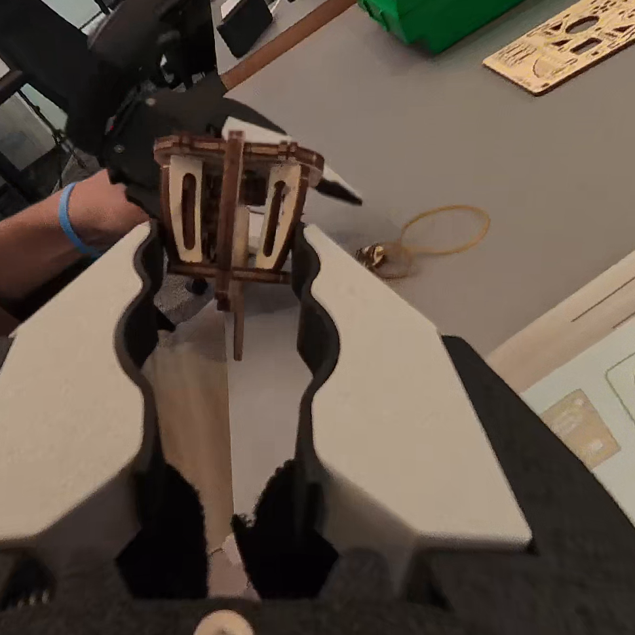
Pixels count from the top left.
Which object, the half-built wooden model at (234, 211) or the spot at pixel (31, 62), has more distance to the camera?
=> spot at pixel (31, 62)
Pick the nearer of the spot at pixel (290, 370) and the spot at pixel (230, 215).
=> spot at pixel (230, 215)
camera to the spot at pixel (202, 215) longer than camera to the spot at pixel (35, 514)? Write 1 for yes and 0 for no.
=> 1
Tell me: the spot at pixel (279, 102) or the spot at pixel (132, 423), which is nearer the camera?
=> spot at pixel (132, 423)
How much distance lies between the half-built wooden model at (234, 211) and the spot at pixel (35, 514), point to point, in cm? Digits only.
=> 8.0
The spot at pixel (31, 62) is how far from the spot at pixel (202, 215), in cm? Digits only.
=> 139.8
